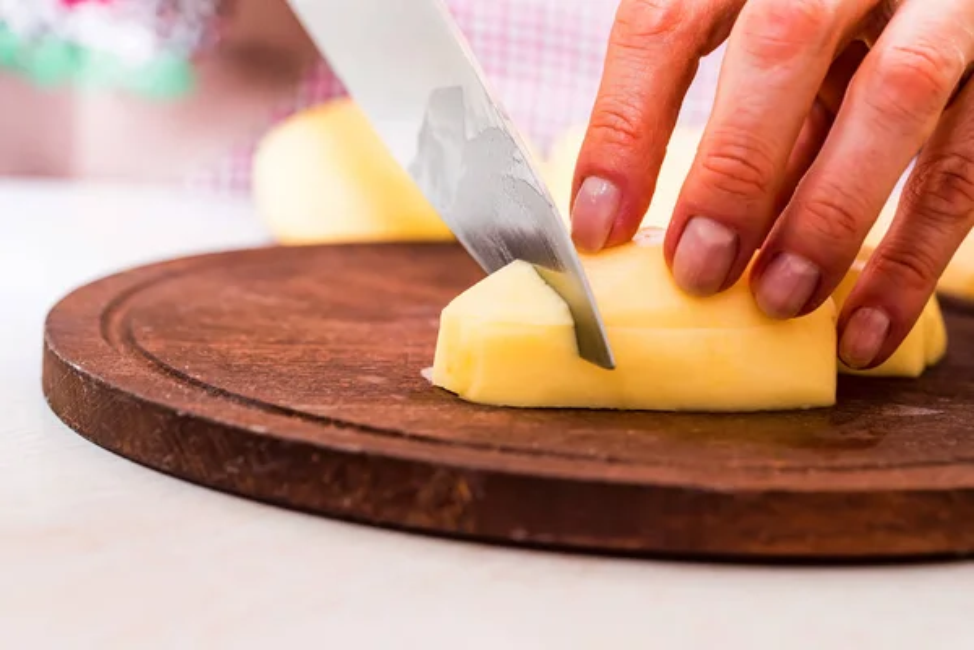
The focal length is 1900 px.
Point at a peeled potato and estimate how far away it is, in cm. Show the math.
Location: (642, 337)
Edges: (440, 333), (833, 353)
Size in pixels = √((833 − 440)² + (353 − 333)²) = 394 px
Real size ≈ 7.5 cm
Depth = focal length × real size / size in pixels = 1900 × 7.5 / 394 = 36.2 cm
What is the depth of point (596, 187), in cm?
37.3
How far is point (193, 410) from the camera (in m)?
0.33
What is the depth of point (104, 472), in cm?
34.2
